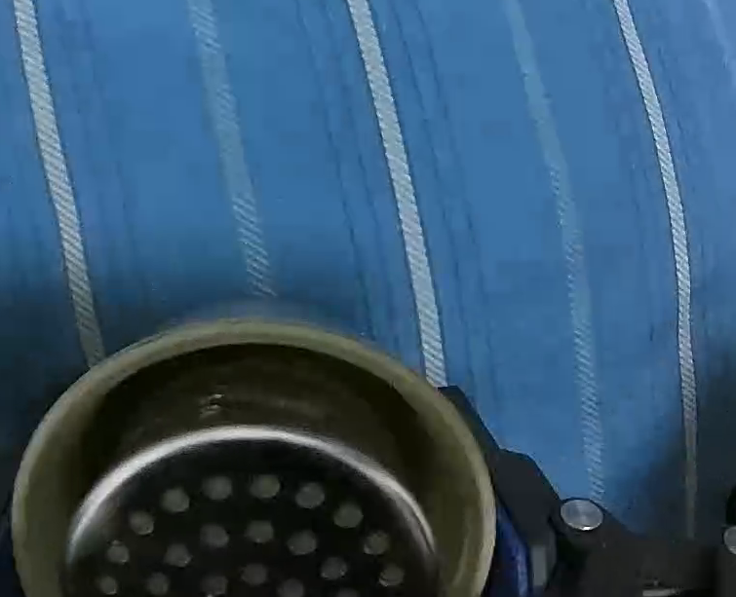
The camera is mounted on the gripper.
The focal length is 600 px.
Check if the round metal cup near 252,547 is closer to camera than the ribbed woven striped cloth near 248,80. Answer yes or no.
Answer:
Yes.
From where this photo was taken, how far away is the spot at pixel 644,528?
Answer:
Around 146 mm.
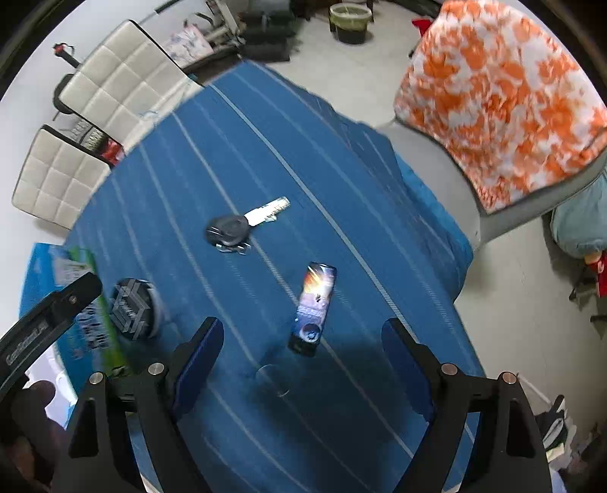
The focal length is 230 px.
Check if the slim rectangular pack near 314,307 is closer to camera than the blue cloth near 235,152. Answer yes or no.
Answer:
Yes.
From where this photo was taken, how far away is the spot at pixel 153,291?
Answer:
Around 226 mm.
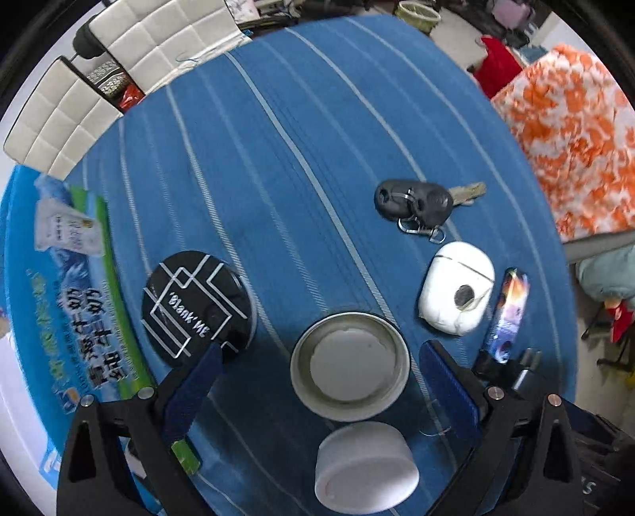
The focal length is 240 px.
Check if the spot at pixel 326,282 is closer to camera than the round metal tin near 349,373. Answer yes or no.
Answer:
No.
From where this photo was taken, how far away is the blue striped cloth near 277,158?
Answer:
Around 151 mm.
